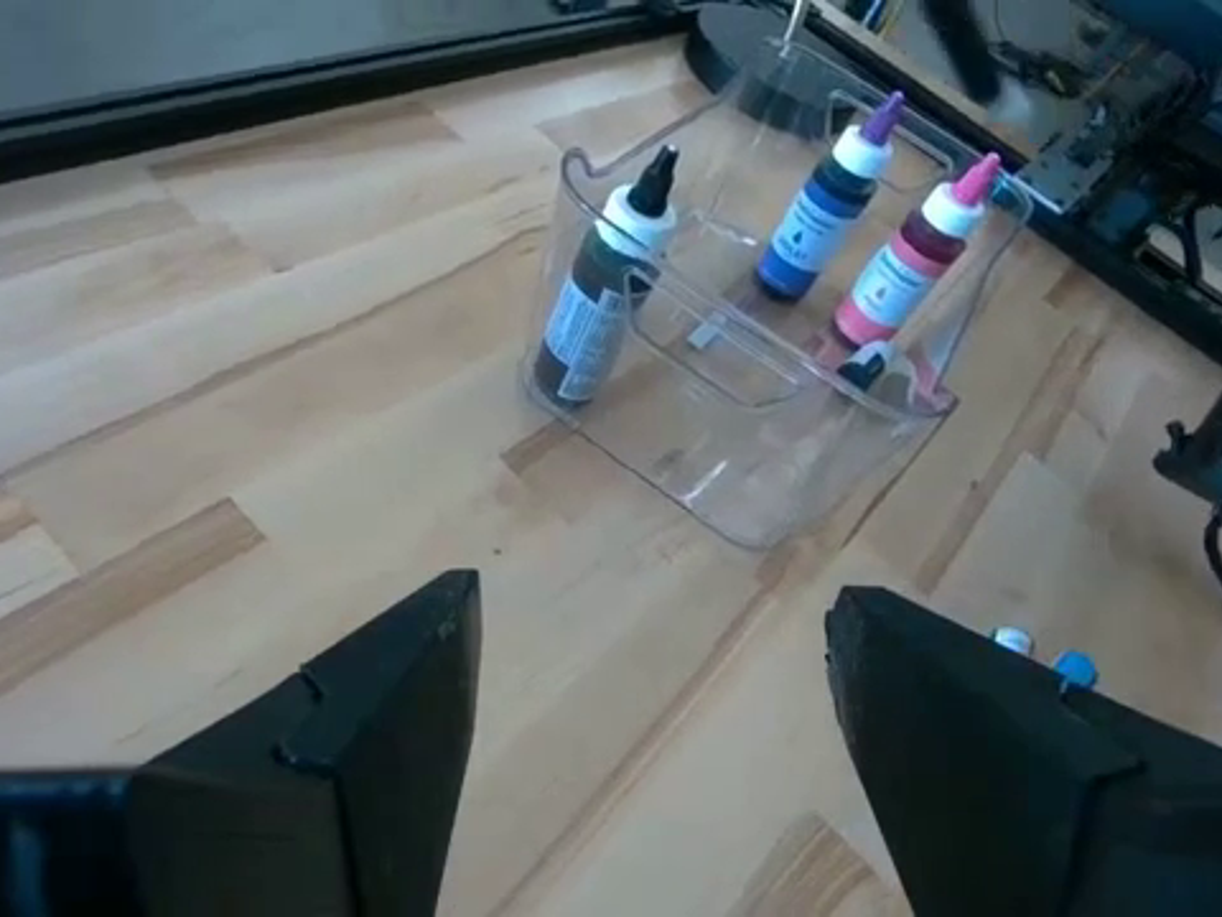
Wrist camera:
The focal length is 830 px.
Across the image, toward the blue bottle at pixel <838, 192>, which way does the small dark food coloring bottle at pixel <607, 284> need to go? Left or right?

right

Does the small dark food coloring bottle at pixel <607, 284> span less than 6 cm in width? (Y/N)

Y

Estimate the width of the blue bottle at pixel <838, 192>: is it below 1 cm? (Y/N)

N

